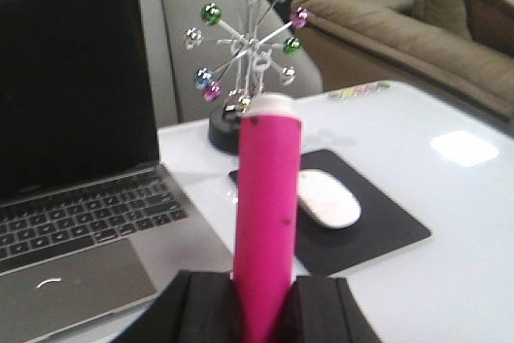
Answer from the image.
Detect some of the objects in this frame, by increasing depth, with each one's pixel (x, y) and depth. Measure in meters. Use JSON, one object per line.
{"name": "black mouse pad", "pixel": [383, 226], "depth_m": 0.542}
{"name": "white computer mouse", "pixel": [322, 195], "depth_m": 0.544}

